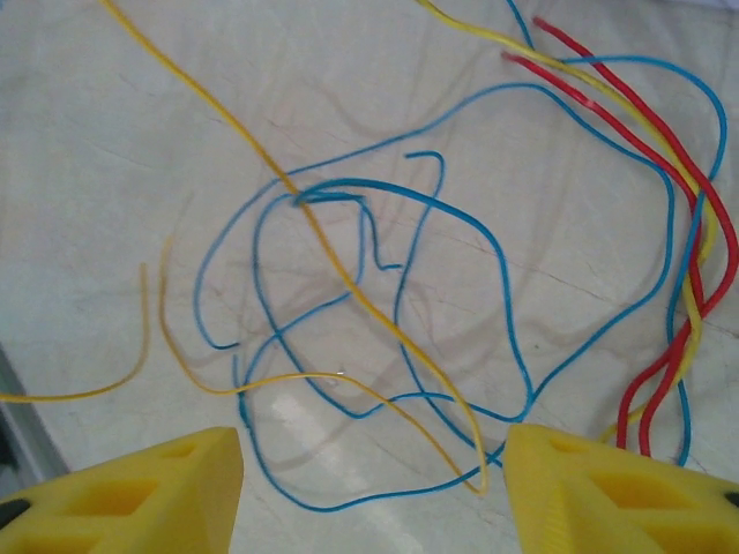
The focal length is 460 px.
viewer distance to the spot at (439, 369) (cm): 19.9
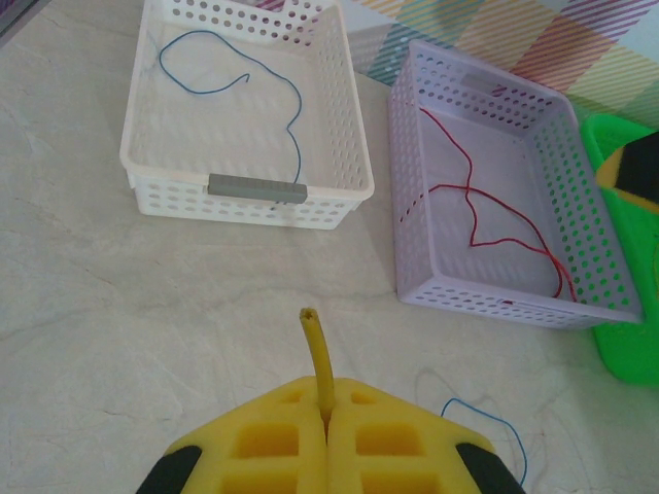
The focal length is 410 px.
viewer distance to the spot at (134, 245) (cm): 35.3
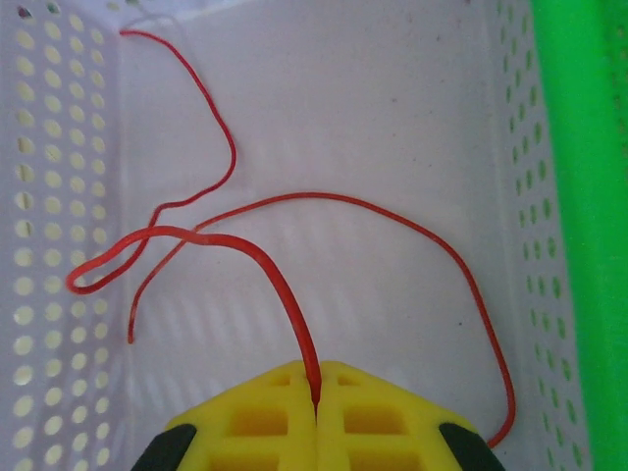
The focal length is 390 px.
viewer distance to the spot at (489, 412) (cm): 18.7
